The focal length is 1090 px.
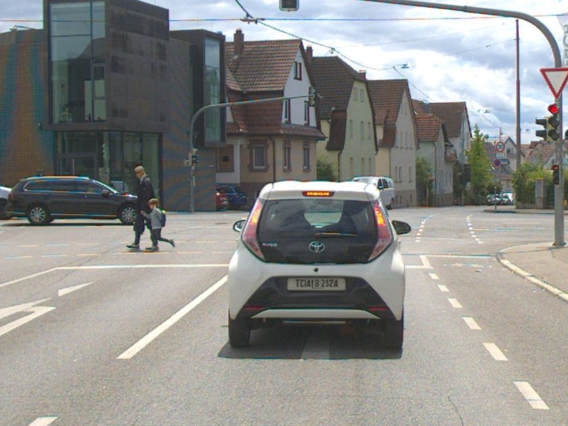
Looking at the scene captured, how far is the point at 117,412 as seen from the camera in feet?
24.2

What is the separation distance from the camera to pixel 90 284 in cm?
1674

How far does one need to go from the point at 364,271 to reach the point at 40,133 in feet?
154

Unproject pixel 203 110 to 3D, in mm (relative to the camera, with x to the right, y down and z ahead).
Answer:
(-4153, -5099, 57499)

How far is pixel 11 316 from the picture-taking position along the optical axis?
41.7 ft

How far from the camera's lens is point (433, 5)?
25.2 metres

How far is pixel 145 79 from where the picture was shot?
55444 millimetres

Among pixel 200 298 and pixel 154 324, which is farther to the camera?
pixel 200 298

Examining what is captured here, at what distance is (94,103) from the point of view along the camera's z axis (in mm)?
52606

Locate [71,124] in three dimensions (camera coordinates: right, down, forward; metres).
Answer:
(-9.99, -3.99, 53.21)

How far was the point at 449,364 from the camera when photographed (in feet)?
29.9

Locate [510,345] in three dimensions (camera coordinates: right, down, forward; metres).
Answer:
(2.14, 1.20, 10.21)

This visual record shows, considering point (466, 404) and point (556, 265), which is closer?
point (466, 404)

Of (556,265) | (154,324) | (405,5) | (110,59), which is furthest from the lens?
(110,59)

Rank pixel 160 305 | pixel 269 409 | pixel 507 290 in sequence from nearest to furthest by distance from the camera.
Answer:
pixel 269 409, pixel 160 305, pixel 507 290

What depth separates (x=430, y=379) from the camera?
28.0ft

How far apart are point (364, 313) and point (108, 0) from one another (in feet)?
147

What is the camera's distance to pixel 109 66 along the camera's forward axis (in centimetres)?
5227

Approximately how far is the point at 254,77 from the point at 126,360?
65.0 metres

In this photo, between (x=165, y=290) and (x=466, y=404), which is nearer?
(x=466, y=404)

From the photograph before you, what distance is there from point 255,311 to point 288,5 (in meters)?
16.3

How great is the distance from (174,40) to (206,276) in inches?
1700

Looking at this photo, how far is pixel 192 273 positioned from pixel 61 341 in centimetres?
778
